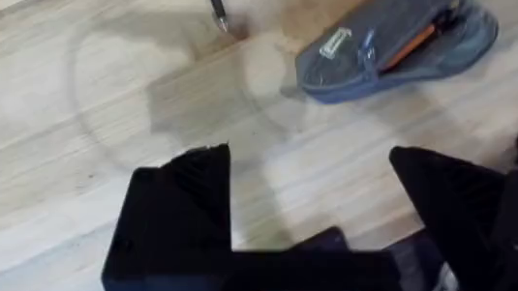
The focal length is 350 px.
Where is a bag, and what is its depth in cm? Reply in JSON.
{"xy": [399, 38], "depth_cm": 38.1}
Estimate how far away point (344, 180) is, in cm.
49.2
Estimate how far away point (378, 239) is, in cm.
51.9
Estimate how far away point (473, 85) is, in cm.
49.6
